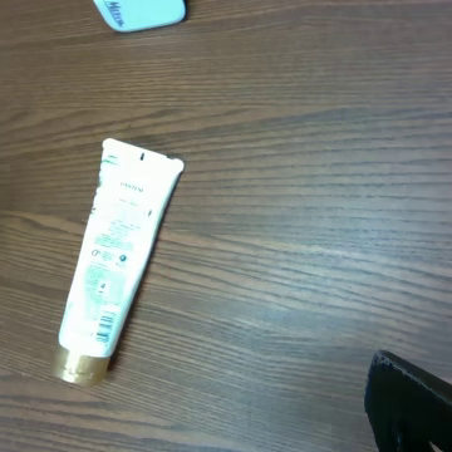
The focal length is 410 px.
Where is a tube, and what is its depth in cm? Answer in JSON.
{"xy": [138, 176], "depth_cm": 37.5}
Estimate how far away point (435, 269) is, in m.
0.296
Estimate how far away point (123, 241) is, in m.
0.365
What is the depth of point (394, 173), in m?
0.318
